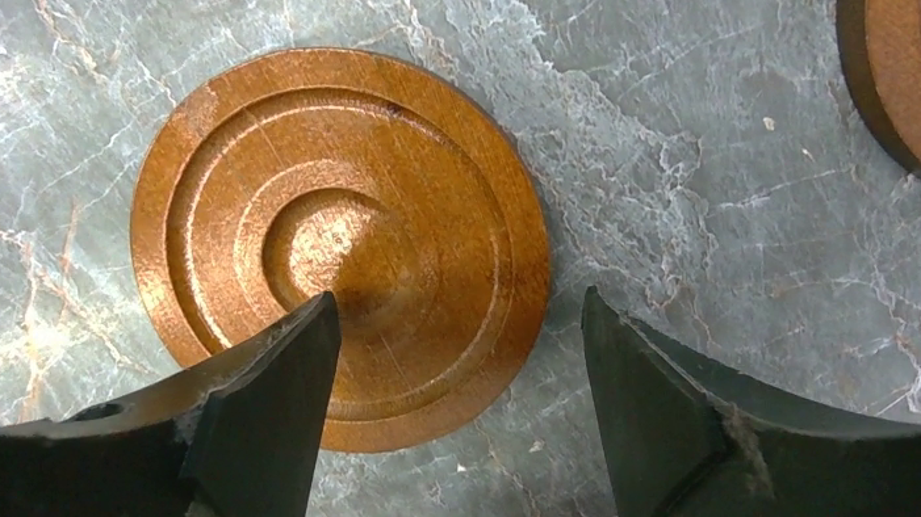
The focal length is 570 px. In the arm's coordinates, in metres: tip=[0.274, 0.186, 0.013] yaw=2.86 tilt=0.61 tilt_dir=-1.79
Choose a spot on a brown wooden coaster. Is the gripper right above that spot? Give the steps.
Brown wooden coaster: at (338, 246)
Where the gripper would land: (460, 304)
Gap right in the picture ≈ -0.032 m
Gap up in the picture ≈ 0.015 m
Picture right, in the arm's axes = (cos(yaw), sin(yaw)) = (cos(2.86), sin(2.86)) = (-0.961, 0.278)
Picture up, in the arm's axes = (-sin(yaw), cos(yaw)) = (-0.278, -0.961)
Move = gap right · picture right + gap up · picture up = -0.032 · (-0.961, 0.278) + 0.015 · (-0.278, -0.961) = (0.027, -0.023) m
New position = tip + move = (0.274, 0.186) + (0.027, -0.023) = (0.301, 0.163) m
Distance to move = √(0.027² + (-0.023)²) = 0.035 m
Lined up (within 0.02 m)? 0.035 ≥ 0.02, so no
